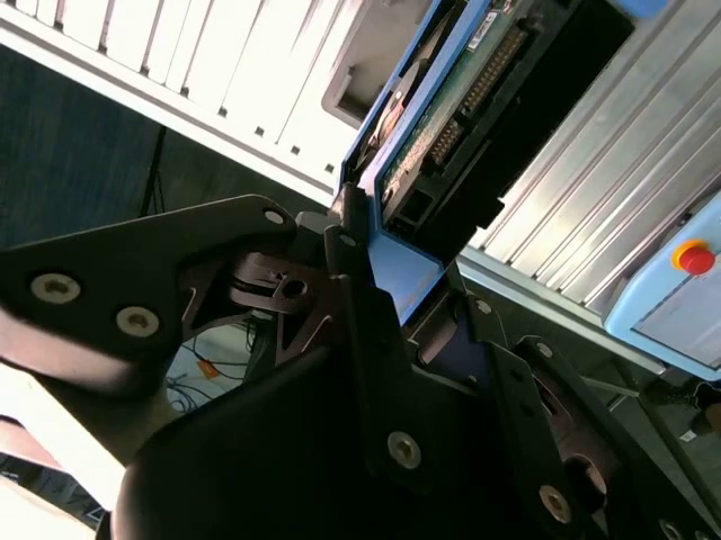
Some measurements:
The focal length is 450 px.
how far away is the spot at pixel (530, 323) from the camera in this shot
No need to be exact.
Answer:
Around 156 centimeters.
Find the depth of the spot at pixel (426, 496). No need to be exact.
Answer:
7 centimeters from the camera.
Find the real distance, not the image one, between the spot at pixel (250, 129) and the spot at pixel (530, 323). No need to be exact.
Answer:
I get 136 centimeters.
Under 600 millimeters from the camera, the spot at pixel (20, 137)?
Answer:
no
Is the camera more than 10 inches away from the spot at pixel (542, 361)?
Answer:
no
